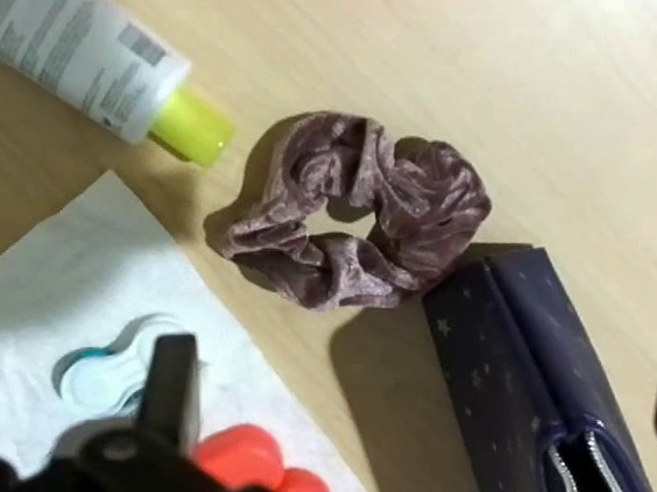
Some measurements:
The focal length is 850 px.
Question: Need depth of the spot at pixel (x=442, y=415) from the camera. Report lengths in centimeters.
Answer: 41.1 centimeters

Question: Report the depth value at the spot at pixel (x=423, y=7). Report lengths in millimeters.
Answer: 345 millimeters

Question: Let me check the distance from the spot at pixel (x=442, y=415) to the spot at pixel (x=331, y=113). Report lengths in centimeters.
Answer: 15.7 centimeters

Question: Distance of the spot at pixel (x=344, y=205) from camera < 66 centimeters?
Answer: Yes

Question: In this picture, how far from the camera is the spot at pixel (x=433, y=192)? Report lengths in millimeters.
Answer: 339 millimeters

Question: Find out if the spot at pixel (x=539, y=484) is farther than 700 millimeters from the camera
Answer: No

